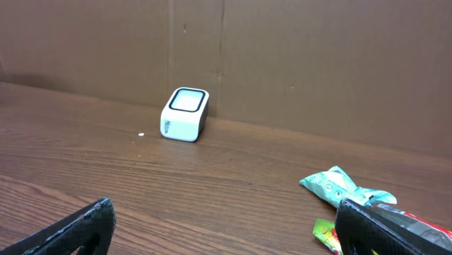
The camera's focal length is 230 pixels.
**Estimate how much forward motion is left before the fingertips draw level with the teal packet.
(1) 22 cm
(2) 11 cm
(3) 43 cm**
1

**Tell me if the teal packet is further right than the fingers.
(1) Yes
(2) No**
1

